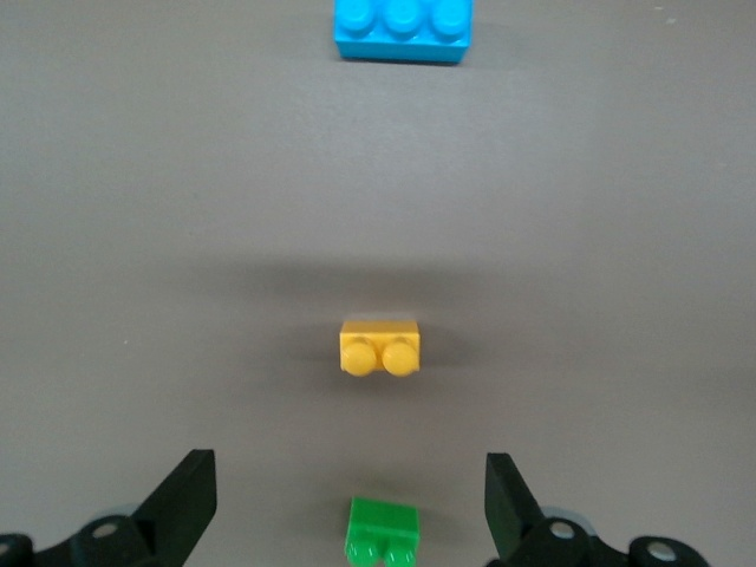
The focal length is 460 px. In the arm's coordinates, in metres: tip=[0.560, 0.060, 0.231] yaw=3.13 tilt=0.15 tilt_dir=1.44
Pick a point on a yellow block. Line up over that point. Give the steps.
Yellow block: pixel (373, 345)
Where the gripper would land: (374, 297)
Error right in the picture ~ 0.000 m
Error up in the picture ~ -0.028 m
Picture right, in the arm's axes = (cos(yaw), sin(yaw)) = (cos(3.13), sin(3.13)) = (-1.000, 0.012)
Picture up, in the arm's axes = (-sin(yaw), cos(yaw)) = (-0.012, -1.000)
Move = error right * picture right + error up * picture up = 0.000 * (-1.000, 0.012) + (-0.028) * (-0.012, -1.000) = (0.000, 0.028) m
Target = tip + move = (0.560, 0.060) + (0.000, 0.028) = (0.560, 0.088) m
Length of the move = sqrt(0.000**2 + 0.028**2) = 0.028 m
Lined up already (within 0.02 m)? 0.028 >= 0.02, so no
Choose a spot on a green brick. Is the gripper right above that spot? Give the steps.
Green brick: pixel (384, 528)
Where the gripper would land: (374, 297)
Error right in the picture ~ 0.005 m
Error up in the picture ~ -0.198 m
Picture right, in the arm's axes = (cos(yaw), sin(yaw)) = (cos(3.13), sin(3.13)) = (-1.000, 0.012)
Picture up, in the arm's axes = (-sin(yaw), cos(yaw)) = (-0.012, -1.000)
Move = error right * picture right + error up * picture up = 0.005 * (-1.000, 0.012) + (-0.198) * (-0.012, -1.000) = (-0.003, 0.198) m
Target = tip + move = (0.560, 0.060) + (-0.003, 0.198) = (0.557, 0.258) m
Length of the move = sqrt((-0.003)**2 + 0.198**2) = 0.198 m
Lined up (within 0.02 m)? 0.198 >= 0.02, so no
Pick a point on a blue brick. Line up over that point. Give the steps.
Blue brick: pixel (405, 30)
Where the gripper would land: (374, 297)
Error right in the picture ~ 0.028 m
Error up in the picture ~ 0.193 m
Picture right, in the arm's axes = (cos(yaw), sin(yaw)) = (cos(3.13), sin(3.13)) = (-1.000, 0.012)
Picture up, in the arm's axes = (-sin(yaw), cos(yaw)) = (-0.012, -1.000)
Move = error right * picture right + error up * picture up = 0.028 * (-1.000, 0.012) + 0.193 * (-0.012, -1.000) = (-0.030, -0.193) m
Target = tip + move = (0.560, 0.060) + (-0.030, -0.193) = (0.530, -0.133) m
Length of the move = sqrt((-0.030)**2 + (-0.193)**2) = 0.195 m
Lined up already (within 0.02 m)? 0.195 >= 0.02, so no
